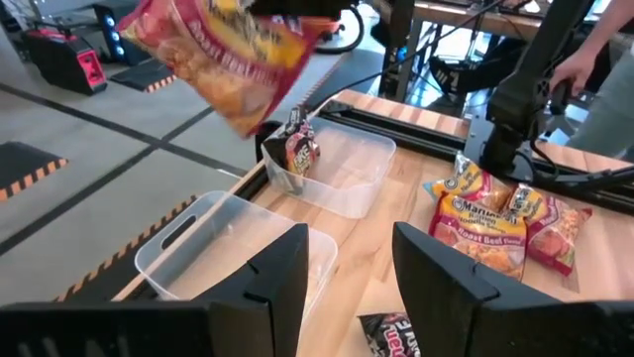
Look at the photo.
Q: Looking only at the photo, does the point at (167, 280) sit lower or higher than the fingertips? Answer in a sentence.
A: In the photo, the point at (167, 280) appears lower than the fingertips.
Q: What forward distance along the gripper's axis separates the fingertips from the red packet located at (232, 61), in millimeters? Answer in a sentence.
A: For the fingertips to be even with the red packet located at (232, 61), the arm must advance 163 millimeters.
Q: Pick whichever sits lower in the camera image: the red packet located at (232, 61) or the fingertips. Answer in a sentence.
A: In the camera image, the fingertips appear lower than the red packet located at (232, 61).
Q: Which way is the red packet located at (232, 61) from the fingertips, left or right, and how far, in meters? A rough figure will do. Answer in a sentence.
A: For the fingers to line up with the red packet located at (232, 61), the hand should shift 0.08 meters to the left.
